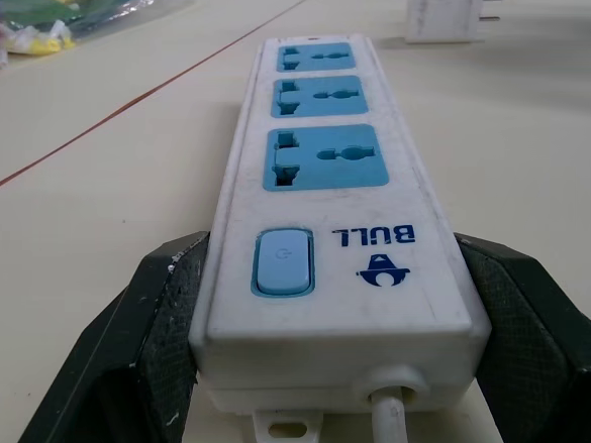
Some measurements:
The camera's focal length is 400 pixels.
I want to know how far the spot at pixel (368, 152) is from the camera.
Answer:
11.7 cm
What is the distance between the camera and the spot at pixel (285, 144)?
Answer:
12.6 cm
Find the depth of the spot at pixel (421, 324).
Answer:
7.2 cm
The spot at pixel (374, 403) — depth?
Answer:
7.8 cm
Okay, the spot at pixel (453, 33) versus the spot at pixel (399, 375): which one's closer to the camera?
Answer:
the spot at pixel (399, 375)
